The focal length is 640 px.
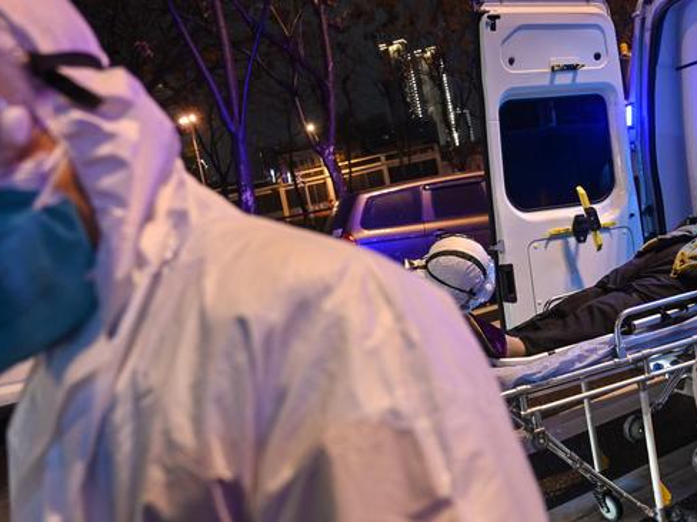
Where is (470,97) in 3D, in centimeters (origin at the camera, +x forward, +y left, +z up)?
(1876, -361, 483)

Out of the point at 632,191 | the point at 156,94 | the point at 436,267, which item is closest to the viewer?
the point at 436,267

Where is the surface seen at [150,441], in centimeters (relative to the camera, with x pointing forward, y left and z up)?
(67, 20, -19)

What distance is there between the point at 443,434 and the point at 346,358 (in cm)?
13

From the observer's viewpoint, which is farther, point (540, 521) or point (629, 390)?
point (629, 390)

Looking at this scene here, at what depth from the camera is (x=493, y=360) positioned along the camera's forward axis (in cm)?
300

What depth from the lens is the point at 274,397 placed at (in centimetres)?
68

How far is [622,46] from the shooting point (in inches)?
221

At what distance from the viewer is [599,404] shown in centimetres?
463

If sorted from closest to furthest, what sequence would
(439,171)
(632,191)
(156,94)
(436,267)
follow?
(436,267) → (632,191) → (156,94) → (439,171)

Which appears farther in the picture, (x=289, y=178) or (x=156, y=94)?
(x=289, y=178)

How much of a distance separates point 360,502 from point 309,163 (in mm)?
29892

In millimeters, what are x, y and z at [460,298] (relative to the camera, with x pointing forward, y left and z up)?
(3291, -581, -196)

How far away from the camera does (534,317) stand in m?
3.69

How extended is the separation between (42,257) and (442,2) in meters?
15.3

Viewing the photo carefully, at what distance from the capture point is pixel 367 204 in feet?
27.8

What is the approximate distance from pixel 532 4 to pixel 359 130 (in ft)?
58.6

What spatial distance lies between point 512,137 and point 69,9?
11.9ft

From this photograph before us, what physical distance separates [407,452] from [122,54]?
13.7m

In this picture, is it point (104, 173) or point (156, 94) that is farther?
point (156, 94)

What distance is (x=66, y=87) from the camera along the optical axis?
761 millimetres

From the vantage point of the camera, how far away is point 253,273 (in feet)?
2.34

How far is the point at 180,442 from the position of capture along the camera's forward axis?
662 millimetres
